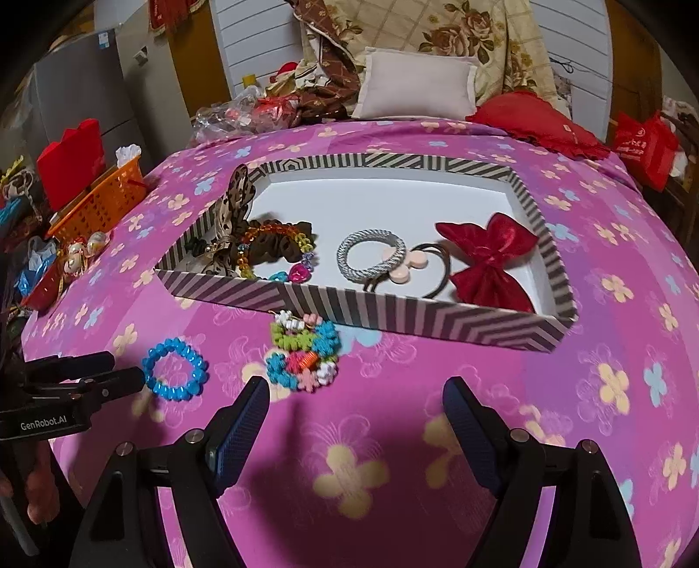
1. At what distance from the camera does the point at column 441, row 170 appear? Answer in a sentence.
It's 27.7 cm away.
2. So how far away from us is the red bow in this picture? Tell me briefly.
17.3 cm.
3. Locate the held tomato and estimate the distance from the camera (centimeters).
I can't find the held tomato in this picture.
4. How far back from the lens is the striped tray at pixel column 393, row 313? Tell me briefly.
About 15.1 cm.
